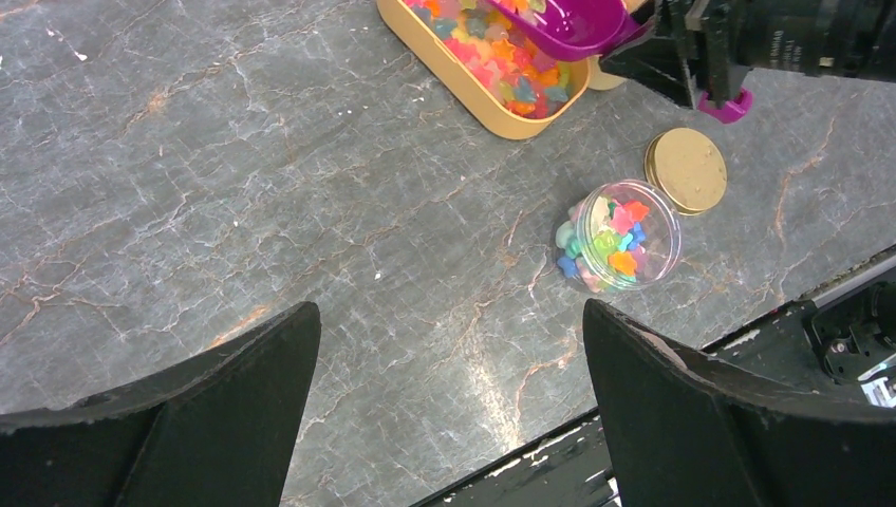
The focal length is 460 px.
the jar breadth = 9.5 centimetres
true distance the gold lid near (683,157) to the purple scoop near (580,29) = 16.4 centimetres
